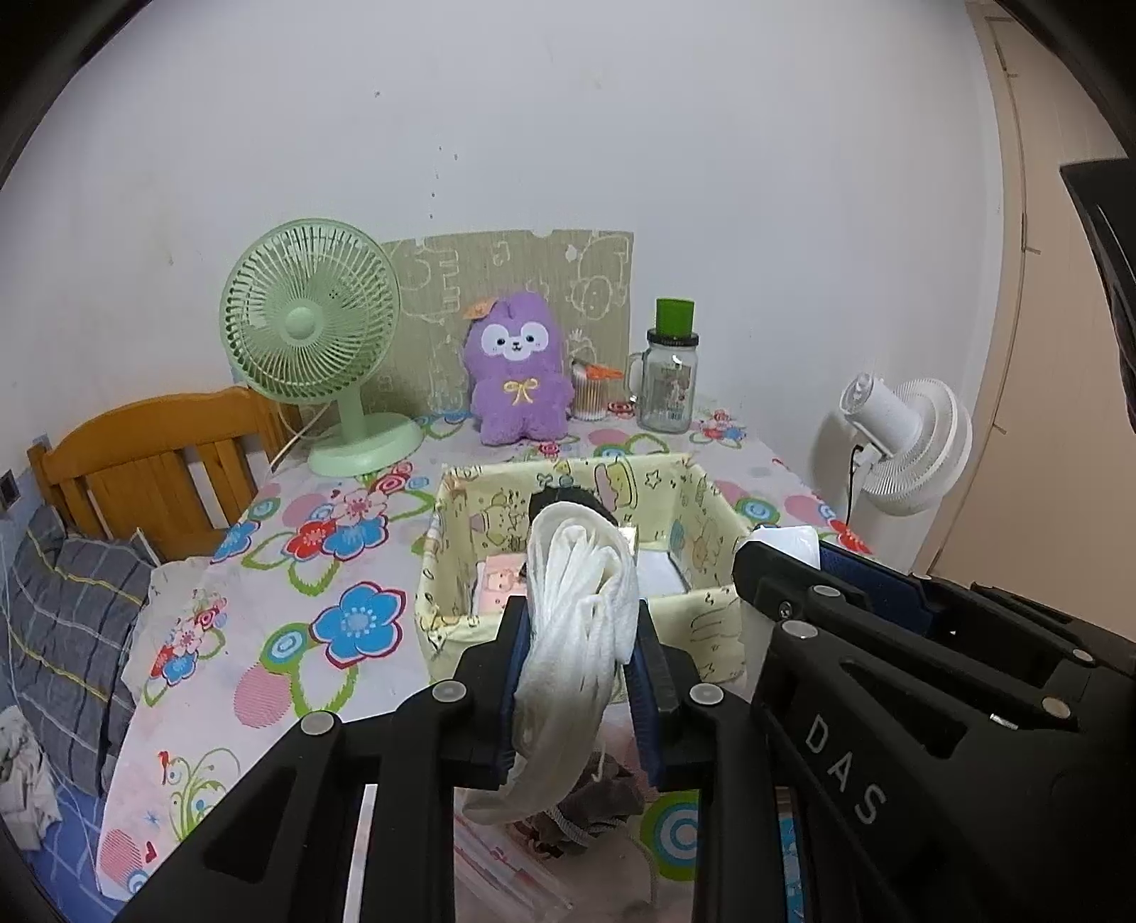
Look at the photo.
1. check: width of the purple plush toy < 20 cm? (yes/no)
yes
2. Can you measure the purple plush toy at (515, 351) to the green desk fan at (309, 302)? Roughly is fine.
27 cm
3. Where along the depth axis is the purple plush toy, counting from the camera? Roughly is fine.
55 cm
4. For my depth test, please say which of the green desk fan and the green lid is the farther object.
the green lid
